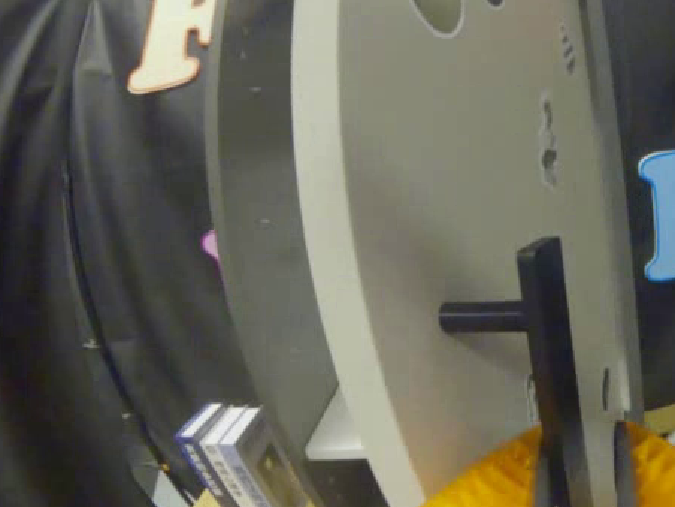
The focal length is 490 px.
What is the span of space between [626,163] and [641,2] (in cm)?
42.9

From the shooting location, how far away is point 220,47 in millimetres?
469

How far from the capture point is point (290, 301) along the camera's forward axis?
0.615 meters

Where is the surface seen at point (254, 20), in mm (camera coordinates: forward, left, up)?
(533, 134, 303)

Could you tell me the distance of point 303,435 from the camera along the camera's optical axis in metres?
0.546

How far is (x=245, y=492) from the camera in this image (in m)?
0.735

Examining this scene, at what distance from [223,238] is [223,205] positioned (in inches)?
1.38

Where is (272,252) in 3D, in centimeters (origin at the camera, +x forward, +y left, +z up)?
(58.6, 7.9, 0.2)

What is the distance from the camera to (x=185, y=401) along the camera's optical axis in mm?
1061

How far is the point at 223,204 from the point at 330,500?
404 mm

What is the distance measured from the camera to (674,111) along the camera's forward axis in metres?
0.778

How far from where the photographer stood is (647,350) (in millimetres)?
860

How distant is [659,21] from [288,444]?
109.8 cm

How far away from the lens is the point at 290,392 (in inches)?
21.80

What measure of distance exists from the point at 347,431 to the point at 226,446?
28.3cm

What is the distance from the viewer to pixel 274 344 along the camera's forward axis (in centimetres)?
54.5

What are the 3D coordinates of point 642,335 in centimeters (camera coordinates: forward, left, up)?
(85.7, -61.6, -20.8)
